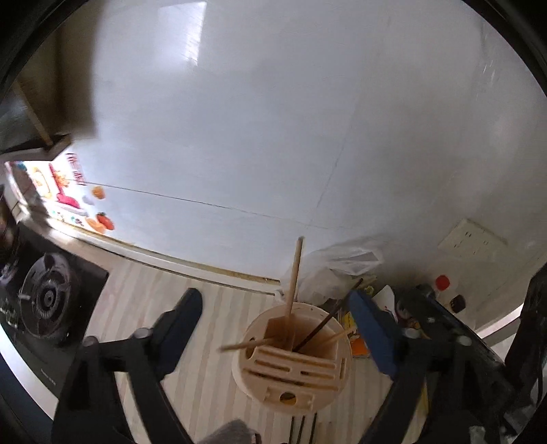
Prompt: Between pixel (108, 316) and pixel (226, 165), what's closest to the camera? Reply in plain English.
Response: Measured from the camera, the closer of pixel (108, 316) and pixel (226, 165) is pixel (226, 165).

Prompt: Is the camera more than 500 mm away from pixel (410, 198)? Write 1 for yes and 0 for no.
Response: 0

Prompt: Need the farther of pixel (234, 122) and pixel (374, 96) from the camera. Reply in plain English.
Response: Depth comparison of pixel (234, 122) and pixel (374, 96): the farther is pixel (234, 122).

